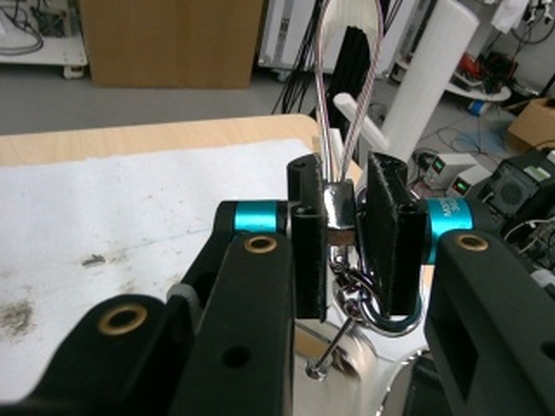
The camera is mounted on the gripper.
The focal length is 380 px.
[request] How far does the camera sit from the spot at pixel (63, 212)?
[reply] 1.2 feet
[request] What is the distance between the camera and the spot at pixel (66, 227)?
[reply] 1.2 feet
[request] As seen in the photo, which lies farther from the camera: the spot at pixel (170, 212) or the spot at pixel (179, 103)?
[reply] the spot at pixel (179, 103)
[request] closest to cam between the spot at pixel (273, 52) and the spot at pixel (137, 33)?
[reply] the spot at pixel (137, 33)
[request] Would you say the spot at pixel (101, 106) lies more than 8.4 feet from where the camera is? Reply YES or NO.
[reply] NO
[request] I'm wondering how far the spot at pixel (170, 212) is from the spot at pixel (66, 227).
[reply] 0.3 feet
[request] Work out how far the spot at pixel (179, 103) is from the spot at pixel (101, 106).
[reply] 1.1 feet
